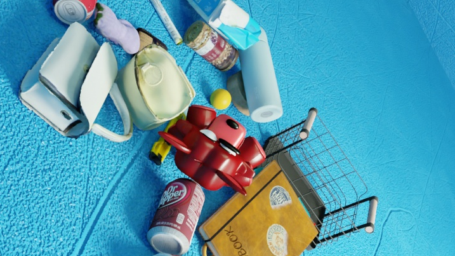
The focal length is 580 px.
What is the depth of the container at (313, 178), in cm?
115.1
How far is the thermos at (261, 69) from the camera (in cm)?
117.9
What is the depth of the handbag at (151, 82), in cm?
88.9
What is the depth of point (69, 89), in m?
0.80
